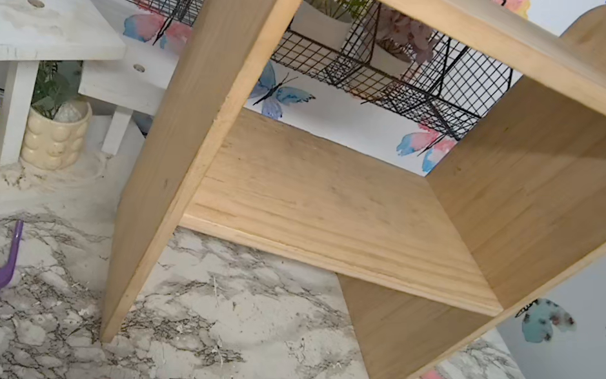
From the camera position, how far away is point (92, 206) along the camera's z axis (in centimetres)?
55.5

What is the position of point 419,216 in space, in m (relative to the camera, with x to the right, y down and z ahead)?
(0.128, 0.028, 0.579)

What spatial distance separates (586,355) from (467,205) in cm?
43.2

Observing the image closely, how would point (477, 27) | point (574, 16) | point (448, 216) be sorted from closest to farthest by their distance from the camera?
1. point (477, 27)
2. point (448, 216)
3. point (574, 16)

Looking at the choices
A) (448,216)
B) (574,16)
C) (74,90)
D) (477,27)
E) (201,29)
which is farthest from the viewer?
(574,16)

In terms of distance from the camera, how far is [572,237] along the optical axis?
51.0cm

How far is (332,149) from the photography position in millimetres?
570

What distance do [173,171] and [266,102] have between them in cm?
42.7

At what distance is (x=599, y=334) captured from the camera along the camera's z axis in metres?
0.871

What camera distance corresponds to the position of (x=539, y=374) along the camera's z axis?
3.052 feet

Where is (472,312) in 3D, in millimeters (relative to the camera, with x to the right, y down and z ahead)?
(171, 122, 548)

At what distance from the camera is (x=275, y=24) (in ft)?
0.859

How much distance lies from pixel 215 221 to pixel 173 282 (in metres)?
0.234

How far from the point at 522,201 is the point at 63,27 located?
0.525m

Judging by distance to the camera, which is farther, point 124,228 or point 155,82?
point 155,82

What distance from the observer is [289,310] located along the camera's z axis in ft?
2.144

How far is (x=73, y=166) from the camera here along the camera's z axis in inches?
22.09

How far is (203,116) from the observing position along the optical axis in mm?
316

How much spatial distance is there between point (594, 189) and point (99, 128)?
61.1 cm

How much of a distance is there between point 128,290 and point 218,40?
237 millimetres

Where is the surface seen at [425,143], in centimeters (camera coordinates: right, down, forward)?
(21.5, -8.4, 90.6)

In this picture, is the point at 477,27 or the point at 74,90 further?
the point at 74,90

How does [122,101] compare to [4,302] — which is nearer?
[4,302]
